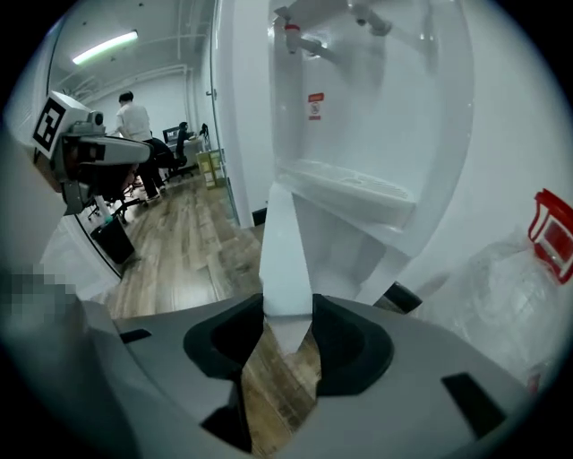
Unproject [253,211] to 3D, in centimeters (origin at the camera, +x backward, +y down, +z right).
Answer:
(-81.6, -11.1, -20.7)

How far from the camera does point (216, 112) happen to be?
0.465 meters

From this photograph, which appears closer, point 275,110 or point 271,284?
point 271,284

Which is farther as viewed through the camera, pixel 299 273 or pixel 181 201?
pixel 181 201

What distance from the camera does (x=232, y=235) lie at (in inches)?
31.14

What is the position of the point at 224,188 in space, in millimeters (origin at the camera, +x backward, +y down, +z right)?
(-1519, -491, -764)

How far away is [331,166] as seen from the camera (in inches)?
7.45

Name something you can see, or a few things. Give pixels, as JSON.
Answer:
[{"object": "door", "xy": [285, 261]}]

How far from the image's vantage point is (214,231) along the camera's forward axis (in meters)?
0.833

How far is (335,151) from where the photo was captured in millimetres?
178

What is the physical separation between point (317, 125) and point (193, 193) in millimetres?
1855

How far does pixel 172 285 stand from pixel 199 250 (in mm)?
243

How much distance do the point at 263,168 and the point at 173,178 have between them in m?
3.369

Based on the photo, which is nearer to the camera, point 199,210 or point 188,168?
point 199,210

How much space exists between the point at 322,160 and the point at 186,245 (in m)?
0.892

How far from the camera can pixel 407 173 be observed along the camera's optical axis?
4.30 inches

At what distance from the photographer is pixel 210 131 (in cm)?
241.9

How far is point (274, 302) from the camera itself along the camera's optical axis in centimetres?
10.0
